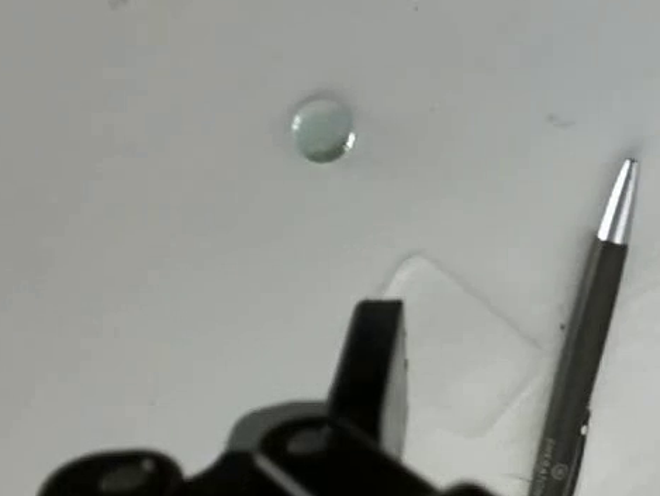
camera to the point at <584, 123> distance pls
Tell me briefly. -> About 30 centimetres.
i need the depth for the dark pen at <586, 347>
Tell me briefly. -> 30 centimetres or so.
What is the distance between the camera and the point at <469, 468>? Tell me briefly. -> Depth: 32 centimetres.
